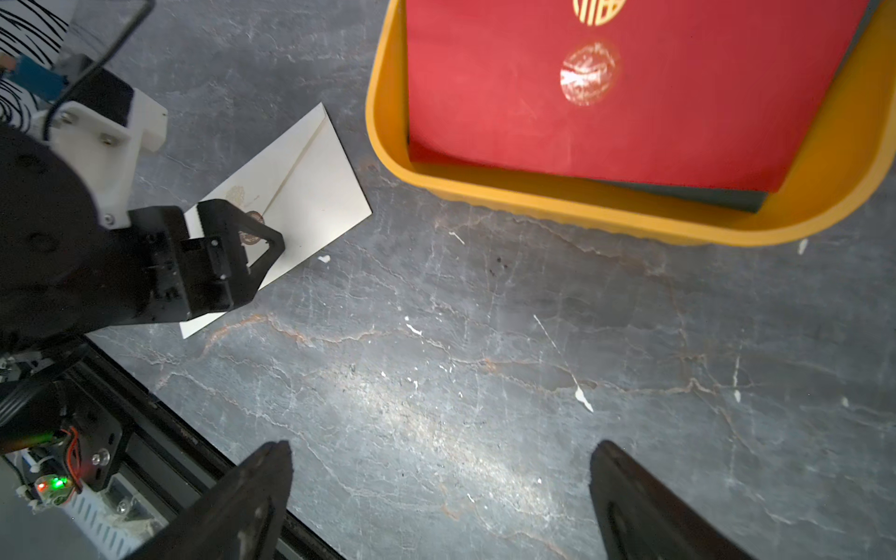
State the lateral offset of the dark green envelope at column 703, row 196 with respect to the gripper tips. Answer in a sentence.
The sideways correction needed to align the end effector with the dark green envelope at column 703, row 196 is 15.4 cm to the right.
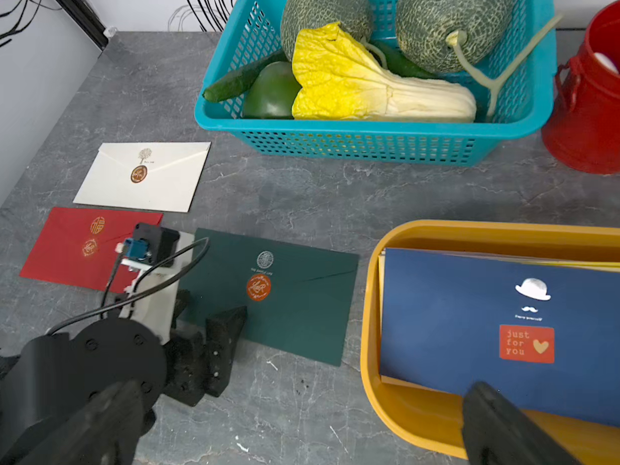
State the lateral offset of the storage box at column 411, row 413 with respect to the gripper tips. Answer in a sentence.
The sideways correction needed to align the end effector with the storage box at column 411, row 413 is 9.2 cm to the right.
